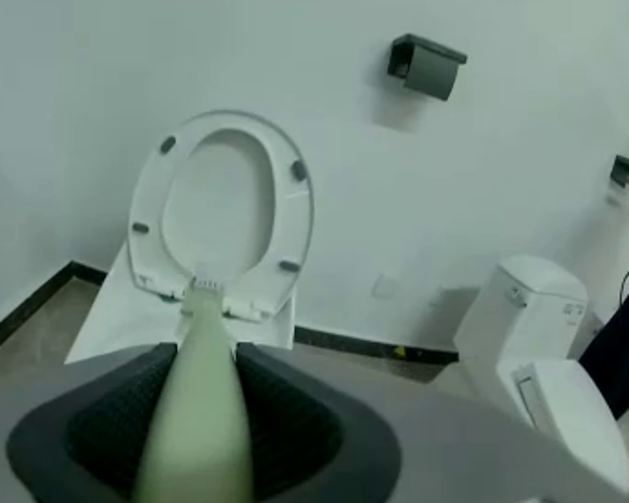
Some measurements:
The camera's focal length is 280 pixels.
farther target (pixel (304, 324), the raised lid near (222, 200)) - Pixel (304, 324).
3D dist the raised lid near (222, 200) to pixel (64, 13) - 848 millimeters.
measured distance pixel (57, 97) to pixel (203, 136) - 662 millimeters.
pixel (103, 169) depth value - 702 millimeters.
